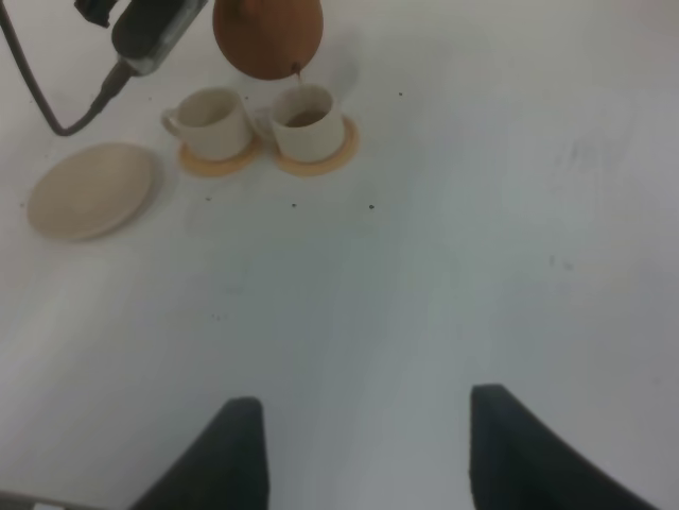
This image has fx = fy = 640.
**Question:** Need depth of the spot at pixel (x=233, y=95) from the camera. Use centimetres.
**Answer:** 48

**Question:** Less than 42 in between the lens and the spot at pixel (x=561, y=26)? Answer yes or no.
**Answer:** Yes.

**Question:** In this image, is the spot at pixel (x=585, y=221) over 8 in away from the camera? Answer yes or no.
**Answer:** Yes.

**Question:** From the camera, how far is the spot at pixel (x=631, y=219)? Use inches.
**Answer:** 15

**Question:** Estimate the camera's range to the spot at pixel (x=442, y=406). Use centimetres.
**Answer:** 34

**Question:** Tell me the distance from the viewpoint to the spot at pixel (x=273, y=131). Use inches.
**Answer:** 18

